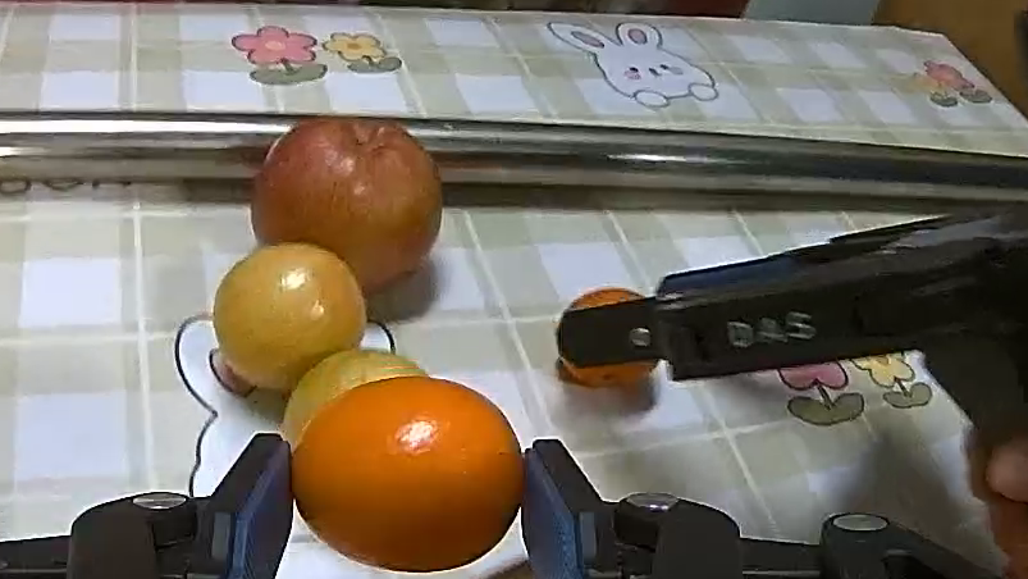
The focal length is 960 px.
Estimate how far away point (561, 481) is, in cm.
12.1
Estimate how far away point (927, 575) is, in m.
0.080
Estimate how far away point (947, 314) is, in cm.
19.5
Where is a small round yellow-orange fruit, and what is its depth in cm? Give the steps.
Location: (288, 304)
Edges: (220, 353), (349, 269)
Size in pixels = √((349 - 220)² + (353 - 269)²) = 154 px
Real size ≈ 4.5 cm
Distance = focal length × real size / size in pixels = 960 × 4.5 / 154 = 28.1 cm
